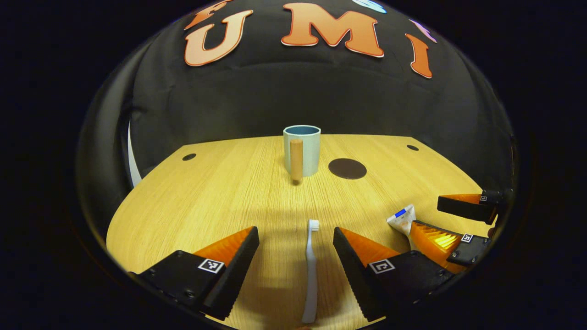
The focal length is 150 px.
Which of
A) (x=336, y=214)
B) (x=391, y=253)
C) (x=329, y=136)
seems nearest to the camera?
(x=391, y=253)

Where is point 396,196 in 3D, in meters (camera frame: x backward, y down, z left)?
(-0.244, 0.069, -0.215)

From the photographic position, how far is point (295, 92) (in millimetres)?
462

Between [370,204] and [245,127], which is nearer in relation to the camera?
[370,204]

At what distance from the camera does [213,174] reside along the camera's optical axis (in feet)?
1.12

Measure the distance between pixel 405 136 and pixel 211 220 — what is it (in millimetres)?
830

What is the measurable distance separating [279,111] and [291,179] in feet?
1.12

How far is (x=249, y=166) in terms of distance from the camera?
0.37 meters

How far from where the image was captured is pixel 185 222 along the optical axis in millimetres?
202

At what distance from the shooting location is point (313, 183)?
0.30 metres

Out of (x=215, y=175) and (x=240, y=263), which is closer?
(x=240, y=263)

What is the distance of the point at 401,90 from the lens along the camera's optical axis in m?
0.39

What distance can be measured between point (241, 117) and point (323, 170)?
0.41 meters

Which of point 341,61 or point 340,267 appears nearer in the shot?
point 340,267

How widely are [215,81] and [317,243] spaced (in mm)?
643

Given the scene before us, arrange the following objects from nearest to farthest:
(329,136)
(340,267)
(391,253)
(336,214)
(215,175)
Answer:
1. (391,253)
2. (340,267)
3. (336,214)
4. (215,175)
5. (329,136)

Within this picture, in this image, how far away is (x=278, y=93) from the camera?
0.47 m

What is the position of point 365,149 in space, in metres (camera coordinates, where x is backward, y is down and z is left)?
(-0.440, -0.068, -0.238)

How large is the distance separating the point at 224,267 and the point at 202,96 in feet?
2.12

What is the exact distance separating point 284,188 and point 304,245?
5.62 inches

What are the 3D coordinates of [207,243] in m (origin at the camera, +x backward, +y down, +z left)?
(-0.172, 0.137, 0.135)

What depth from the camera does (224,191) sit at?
0.941 ft

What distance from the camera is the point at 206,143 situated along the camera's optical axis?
0.55 metres
